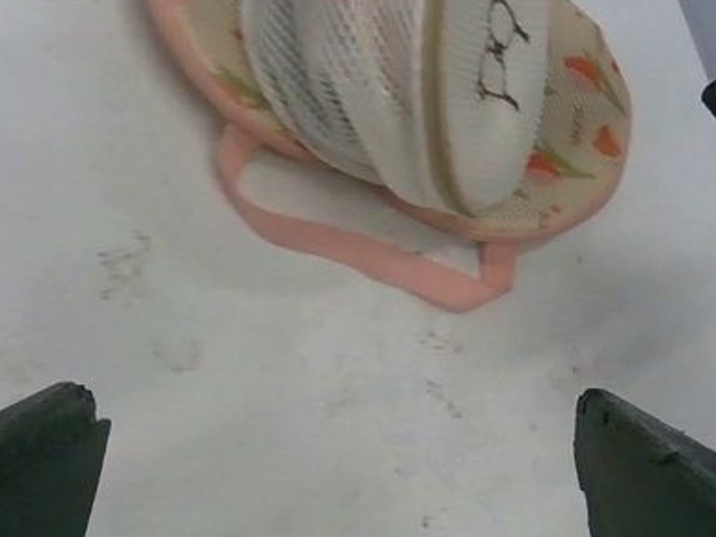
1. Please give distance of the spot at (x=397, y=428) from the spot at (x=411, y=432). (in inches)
0.4 inches
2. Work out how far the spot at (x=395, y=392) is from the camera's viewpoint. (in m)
0.435 metres
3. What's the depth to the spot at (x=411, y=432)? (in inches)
17.1 inches
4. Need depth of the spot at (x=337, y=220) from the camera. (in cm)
44.0 centimetres
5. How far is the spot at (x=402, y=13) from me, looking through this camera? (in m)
0.321 metres
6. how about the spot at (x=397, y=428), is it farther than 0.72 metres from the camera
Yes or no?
no
